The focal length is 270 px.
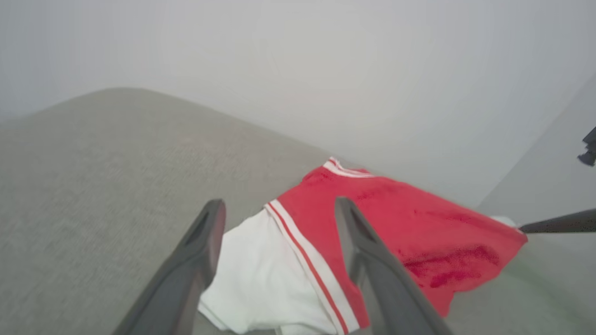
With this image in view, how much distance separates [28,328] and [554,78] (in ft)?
2.97

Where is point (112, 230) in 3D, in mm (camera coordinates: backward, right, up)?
(-219, -156, -53)

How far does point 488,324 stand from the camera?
0.28m

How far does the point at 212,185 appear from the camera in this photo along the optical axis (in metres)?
0.30

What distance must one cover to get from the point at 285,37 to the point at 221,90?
19.7 cm

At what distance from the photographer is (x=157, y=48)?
0.64m

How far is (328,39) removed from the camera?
0.61 metres

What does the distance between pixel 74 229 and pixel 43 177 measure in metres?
0.07

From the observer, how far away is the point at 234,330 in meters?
0.19

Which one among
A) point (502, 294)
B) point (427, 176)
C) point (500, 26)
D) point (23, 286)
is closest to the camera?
point (23, 286)

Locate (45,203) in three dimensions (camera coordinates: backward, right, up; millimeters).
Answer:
(-217, -216, -30)

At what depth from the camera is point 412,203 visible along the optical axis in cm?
31.9

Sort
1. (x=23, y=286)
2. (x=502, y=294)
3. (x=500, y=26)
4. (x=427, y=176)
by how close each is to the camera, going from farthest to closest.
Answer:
(x=427, y=176) → (x=500, y=26) → (x=502, y=294) → (x=23, y=286)

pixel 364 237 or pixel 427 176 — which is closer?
pixel 364 237

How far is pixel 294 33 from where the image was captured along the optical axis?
1.991ft

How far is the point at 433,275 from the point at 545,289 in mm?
245

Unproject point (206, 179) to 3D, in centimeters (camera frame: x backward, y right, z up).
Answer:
(-30.9, -10.5, -1.3)

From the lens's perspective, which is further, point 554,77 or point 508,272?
point 554,77

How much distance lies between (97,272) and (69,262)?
0.02 meters

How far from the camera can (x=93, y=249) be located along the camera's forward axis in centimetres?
20.1

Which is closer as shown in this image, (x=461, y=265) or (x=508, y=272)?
(x=461, y=265)

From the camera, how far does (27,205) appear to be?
210mm

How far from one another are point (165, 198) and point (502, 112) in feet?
2.40
